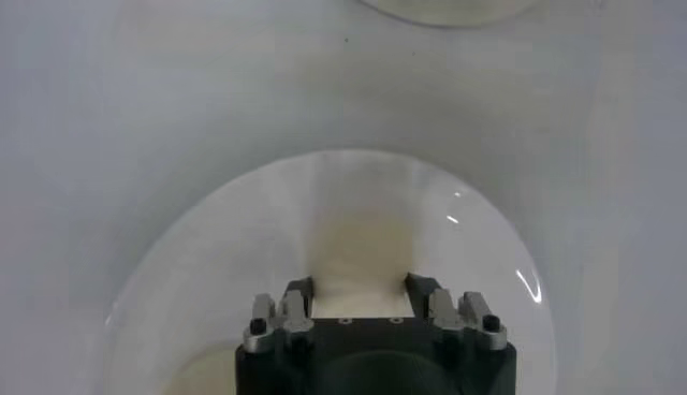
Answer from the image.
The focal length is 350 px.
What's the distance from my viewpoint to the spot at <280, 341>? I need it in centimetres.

About 15.0 cm

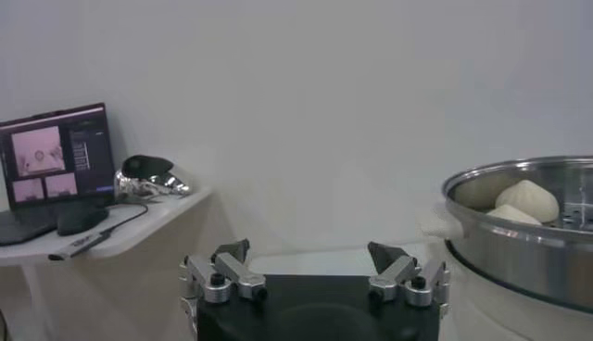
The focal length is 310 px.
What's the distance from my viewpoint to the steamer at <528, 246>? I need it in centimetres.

About 28.2 cm

